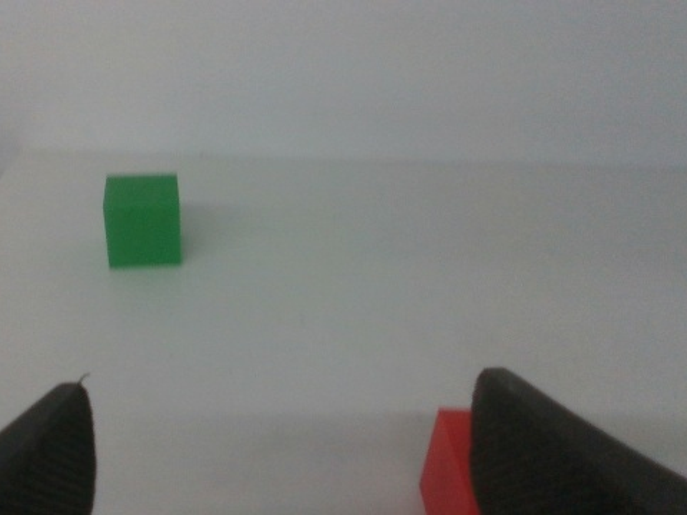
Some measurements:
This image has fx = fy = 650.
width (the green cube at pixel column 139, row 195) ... 2 inches
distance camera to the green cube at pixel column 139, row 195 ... 17 inches
